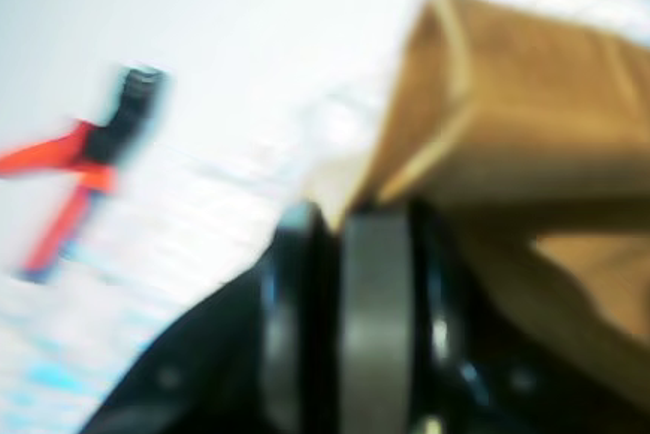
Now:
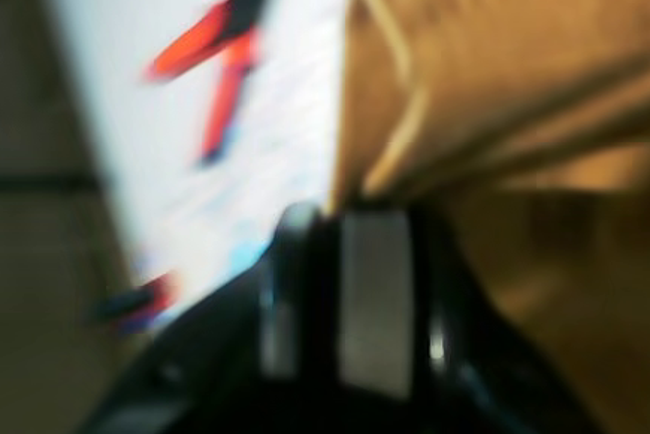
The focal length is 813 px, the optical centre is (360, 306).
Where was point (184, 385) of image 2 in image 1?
on the gripper
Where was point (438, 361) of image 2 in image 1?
on the gripper
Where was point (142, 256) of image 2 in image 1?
out of view
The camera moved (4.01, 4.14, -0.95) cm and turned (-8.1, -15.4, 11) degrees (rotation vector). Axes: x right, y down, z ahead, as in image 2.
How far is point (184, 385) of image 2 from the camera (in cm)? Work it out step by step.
Match in image 1: it moves with the camera, so can't triangulate
Depth ≈ 8.5 cm
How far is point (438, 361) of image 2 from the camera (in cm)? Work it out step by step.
Match in image 1: it moves with the camera, so can't triangulate
Depth ≈ 9.2 cm
